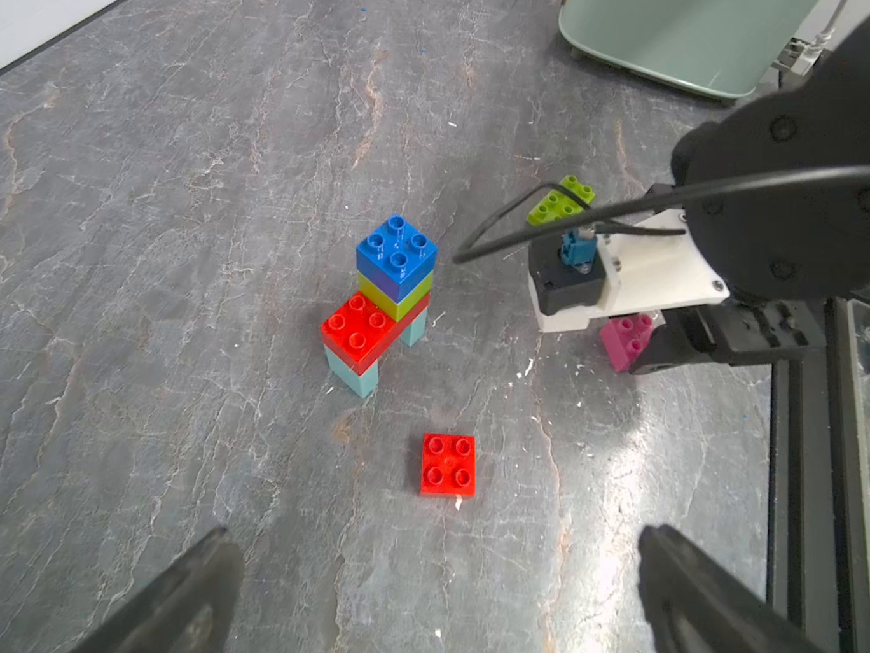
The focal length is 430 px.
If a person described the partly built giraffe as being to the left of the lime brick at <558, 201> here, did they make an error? no
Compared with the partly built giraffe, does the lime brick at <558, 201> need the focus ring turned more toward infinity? yes
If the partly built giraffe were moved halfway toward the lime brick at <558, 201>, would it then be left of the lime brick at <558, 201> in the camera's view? yes
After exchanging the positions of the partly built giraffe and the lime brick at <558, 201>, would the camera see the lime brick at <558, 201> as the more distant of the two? no
